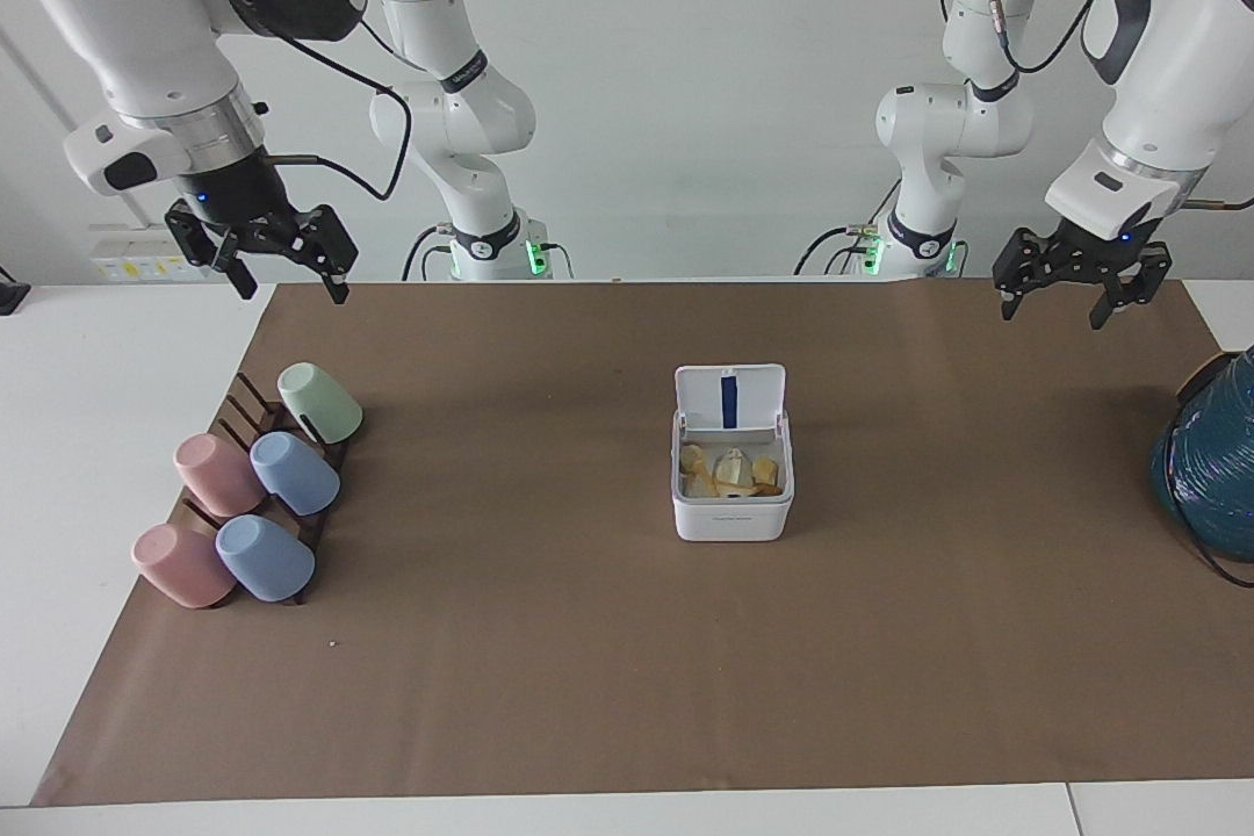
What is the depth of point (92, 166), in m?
0.51
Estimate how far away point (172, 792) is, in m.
0.77
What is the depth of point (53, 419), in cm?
104.3
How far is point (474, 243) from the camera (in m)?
1.27
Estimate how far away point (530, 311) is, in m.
1.20
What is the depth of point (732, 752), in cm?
80.3
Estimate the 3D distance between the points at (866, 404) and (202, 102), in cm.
86.5
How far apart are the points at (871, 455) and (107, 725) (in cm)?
99.0
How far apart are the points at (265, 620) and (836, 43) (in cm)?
150.5
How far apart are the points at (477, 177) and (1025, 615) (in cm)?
107.0
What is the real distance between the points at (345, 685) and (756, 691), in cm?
48.4
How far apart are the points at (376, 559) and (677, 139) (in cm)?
121.9
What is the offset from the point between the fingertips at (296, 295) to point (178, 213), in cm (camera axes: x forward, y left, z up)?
-8.5, 5.4, 5.8
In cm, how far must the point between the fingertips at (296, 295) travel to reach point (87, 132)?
20.9
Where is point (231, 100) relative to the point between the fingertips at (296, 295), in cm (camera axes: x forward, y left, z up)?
-16.8, -4.9, 11.9
